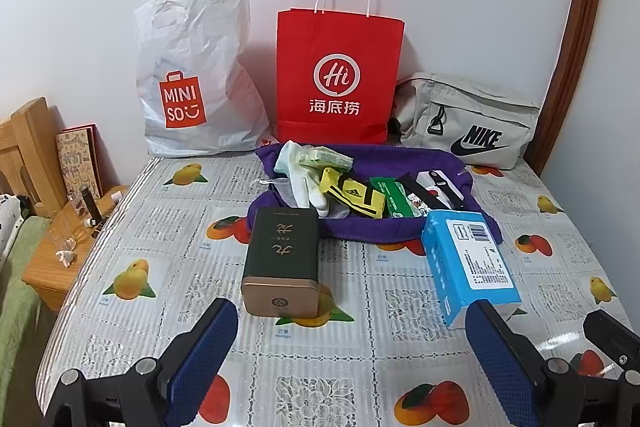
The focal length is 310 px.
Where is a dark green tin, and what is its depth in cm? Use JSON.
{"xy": [282, 256], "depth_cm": 31.6}
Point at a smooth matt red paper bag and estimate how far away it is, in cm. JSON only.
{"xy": [339, 72], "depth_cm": 51.4}
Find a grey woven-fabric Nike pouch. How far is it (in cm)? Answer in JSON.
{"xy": [470, 119], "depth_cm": 57.8}
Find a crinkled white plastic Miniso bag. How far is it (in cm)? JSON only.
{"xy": [197, 82], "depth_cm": 41.6}
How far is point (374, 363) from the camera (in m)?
0.300
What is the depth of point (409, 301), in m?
0.367
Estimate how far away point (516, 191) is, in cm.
59.9
